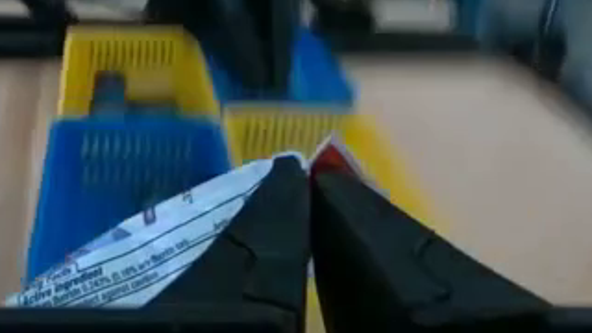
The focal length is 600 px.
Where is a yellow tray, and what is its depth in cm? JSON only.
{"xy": [150, 52], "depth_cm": 53.7}
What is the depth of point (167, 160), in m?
0.410
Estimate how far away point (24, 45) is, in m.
0.577
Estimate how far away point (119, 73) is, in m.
0.529
